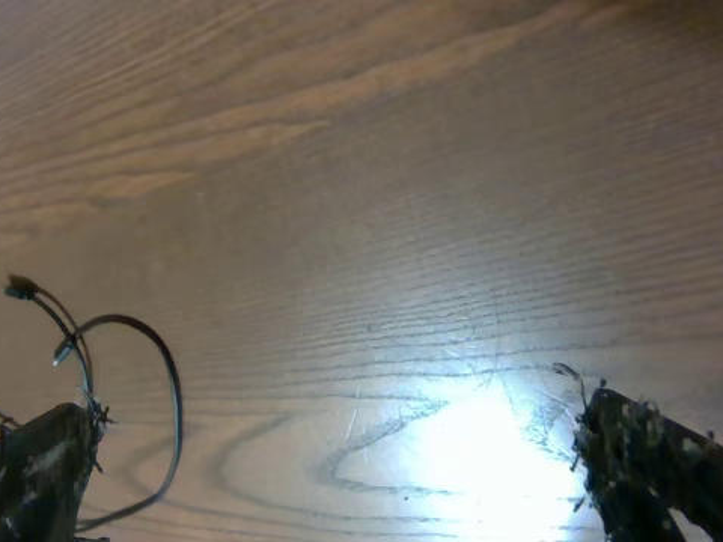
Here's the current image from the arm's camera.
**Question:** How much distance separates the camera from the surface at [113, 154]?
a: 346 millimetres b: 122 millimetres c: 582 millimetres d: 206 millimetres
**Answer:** a

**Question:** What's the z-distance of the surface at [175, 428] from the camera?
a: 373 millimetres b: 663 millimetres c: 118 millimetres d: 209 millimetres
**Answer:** a

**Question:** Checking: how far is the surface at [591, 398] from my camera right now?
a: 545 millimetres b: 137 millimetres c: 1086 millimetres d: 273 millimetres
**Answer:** d

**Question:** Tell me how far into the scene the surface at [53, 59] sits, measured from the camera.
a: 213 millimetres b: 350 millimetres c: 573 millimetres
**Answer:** b

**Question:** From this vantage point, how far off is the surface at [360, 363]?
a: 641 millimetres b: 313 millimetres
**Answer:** b

